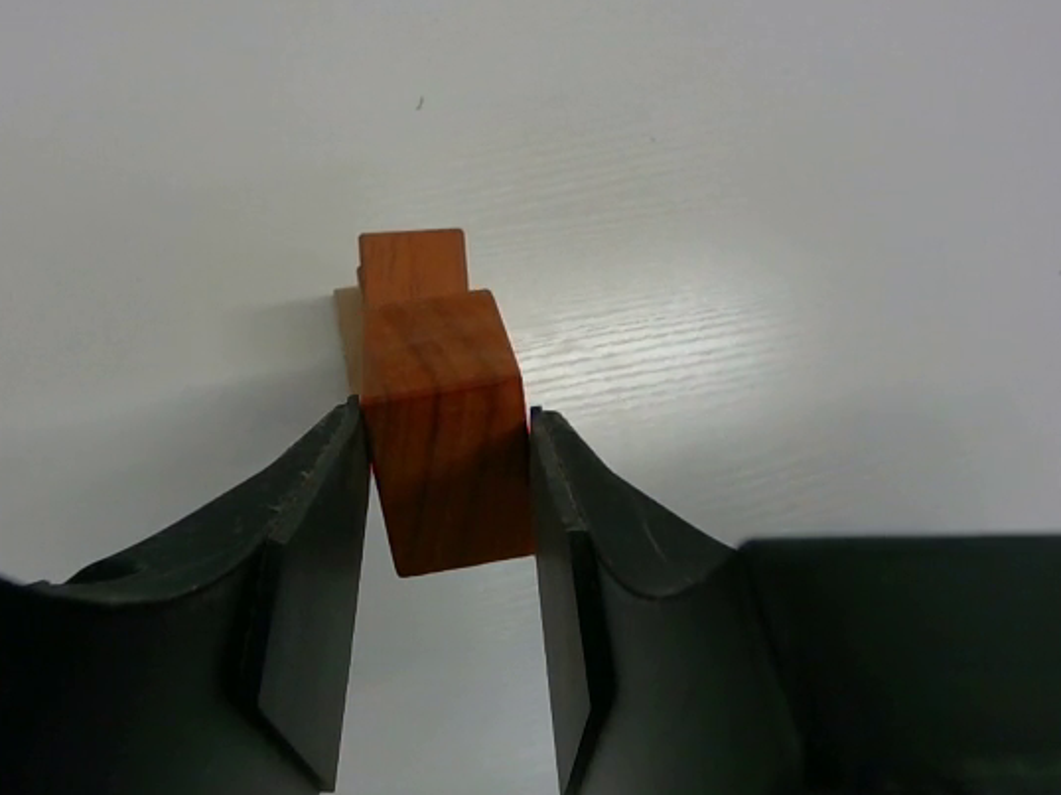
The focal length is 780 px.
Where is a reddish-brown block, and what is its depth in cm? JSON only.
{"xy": [442, 389], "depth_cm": 13.6}
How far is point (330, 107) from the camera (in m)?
0.322
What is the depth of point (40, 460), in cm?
29.2
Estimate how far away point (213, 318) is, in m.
0.306
